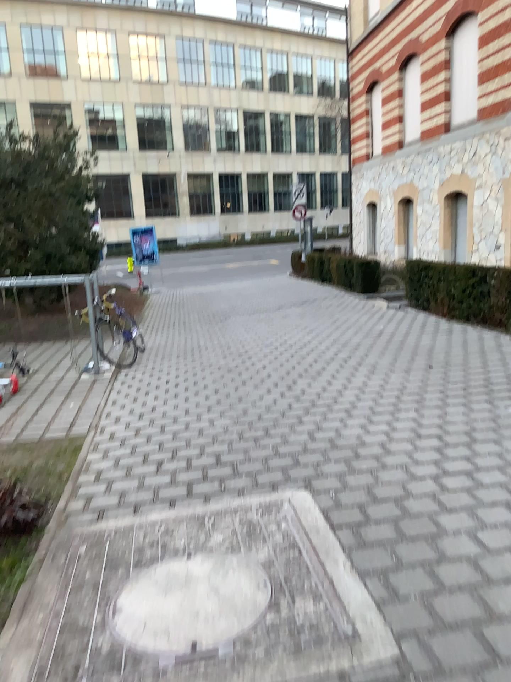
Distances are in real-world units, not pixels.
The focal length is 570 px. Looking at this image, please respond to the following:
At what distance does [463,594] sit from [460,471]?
1.15 meters

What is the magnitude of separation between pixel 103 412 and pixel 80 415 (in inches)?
7.9

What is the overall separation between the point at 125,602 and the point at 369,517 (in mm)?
1245

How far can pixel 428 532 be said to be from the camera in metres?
2.65

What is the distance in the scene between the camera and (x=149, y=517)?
305cm

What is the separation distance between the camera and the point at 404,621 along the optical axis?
207 centimetres

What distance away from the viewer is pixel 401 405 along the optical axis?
4469mm

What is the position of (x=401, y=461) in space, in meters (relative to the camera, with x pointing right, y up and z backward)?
(0.91, -0.78, -3.49)

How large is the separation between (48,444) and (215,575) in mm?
2222

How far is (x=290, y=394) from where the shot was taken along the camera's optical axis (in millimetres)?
4984

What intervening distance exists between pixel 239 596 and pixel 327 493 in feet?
3.26

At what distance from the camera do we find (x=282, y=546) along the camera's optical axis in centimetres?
263

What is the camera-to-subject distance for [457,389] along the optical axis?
15.4ft

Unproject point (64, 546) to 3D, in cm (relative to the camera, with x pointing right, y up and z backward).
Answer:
(-95, -106, -282)

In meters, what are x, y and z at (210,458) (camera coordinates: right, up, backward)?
(-0.30, -0.84, -3.80)

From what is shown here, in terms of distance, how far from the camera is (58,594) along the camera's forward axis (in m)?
2.41

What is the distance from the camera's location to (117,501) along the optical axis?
10.8ft
